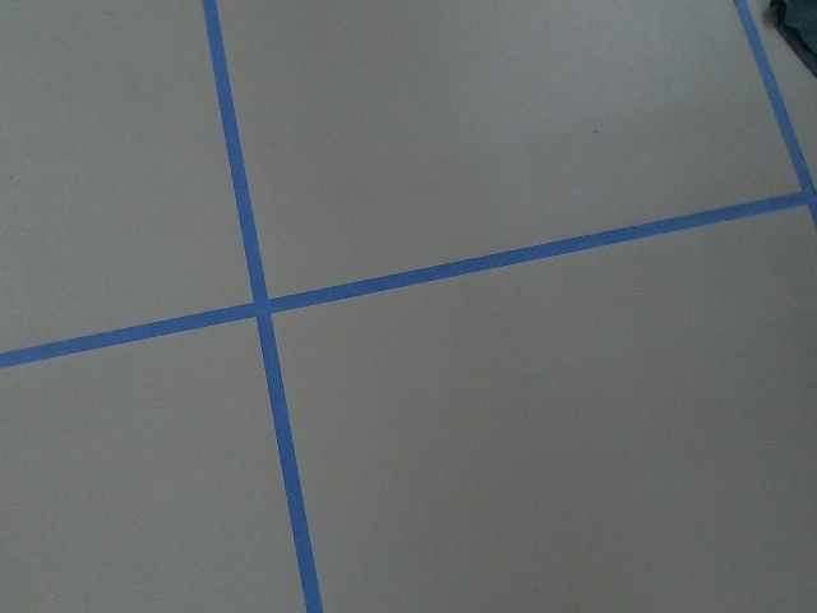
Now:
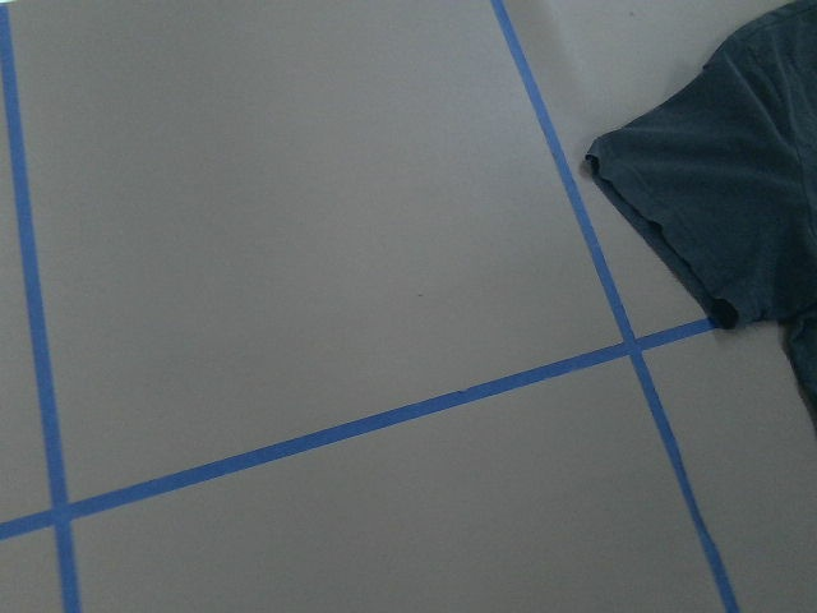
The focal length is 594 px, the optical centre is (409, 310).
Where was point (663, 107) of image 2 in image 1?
out of view
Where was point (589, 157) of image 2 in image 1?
[774, 4]
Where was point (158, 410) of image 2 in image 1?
[349, 222]
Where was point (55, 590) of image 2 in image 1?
[259, 373]
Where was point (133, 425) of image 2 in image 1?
[326, 234]
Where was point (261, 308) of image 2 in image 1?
[443, 135]
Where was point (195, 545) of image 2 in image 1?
[384, 345]
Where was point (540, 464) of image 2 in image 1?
[712, 300]
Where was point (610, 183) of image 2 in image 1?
[795, 32]
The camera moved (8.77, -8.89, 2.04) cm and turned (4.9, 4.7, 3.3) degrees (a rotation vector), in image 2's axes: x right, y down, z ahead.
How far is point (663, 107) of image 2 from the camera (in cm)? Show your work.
Match in image 1: out of view, so can't triangulate
Depth by eye ≈ 50.9 cm
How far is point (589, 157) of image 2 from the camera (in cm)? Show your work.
Match in image 1: (774, 4)
Lens distortion: small
Without the rotation = (774, 4) rotated by (-4.9, -4.7, -3.3) degrees = (682, 60)
Shift in y = 60 - 157 = -97 px
Pixels from centre = 60 - 310 = -250 px
Depth = (focal length × move down - pixels from centre × move ahead) / shift = (594 × (-8.89) - (-250) × 2.04) / (-97) = (-5280.66 - (-510)) / (-97) = -4770.66 / (-97) = 49.2 cm
